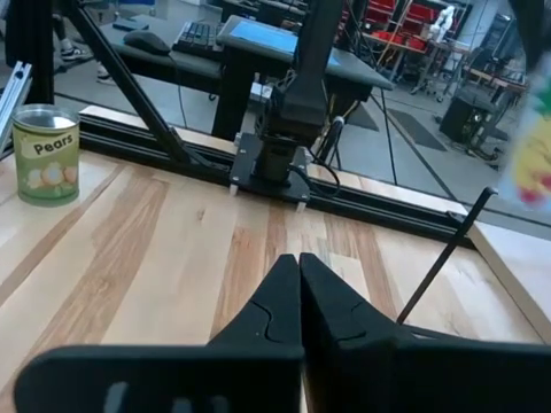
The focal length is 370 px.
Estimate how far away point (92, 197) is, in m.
0.478
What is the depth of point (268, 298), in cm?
7.5
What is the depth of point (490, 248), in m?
0.301
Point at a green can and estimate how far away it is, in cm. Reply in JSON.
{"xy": [45, 124], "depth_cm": 40.3}
